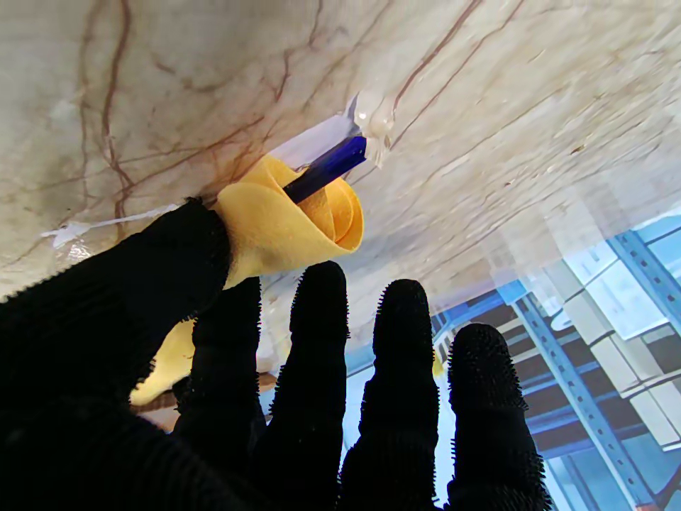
Query: Report the depth difference of the spot at pixel (679, 154) with respect to the spot at pixel (378, 189). A rough figure will do.
Result: Relative to the spot at pixel (378, 189), the spot at pixel (679, 154) is further back by 87 mm.
Query: Give the depth of the spot at pixel (325, 147) relative to the camera. A rough figure will do.
Result: The spot at pixel (325, 147) sits 101 mm from the camera.
Query: Measure the straight-line distance from the spot at pixel (325, 147) to the spot at pixel (455, 171). A rough figure will do.
Result: The spot at pixel (325, 147) and the spot at pixel (455, 171) sit about 59 mm from each other.
Query: Is the spot at pixel (323, 275) out past 300 mm from the camera? Yes or no?
Result: No.
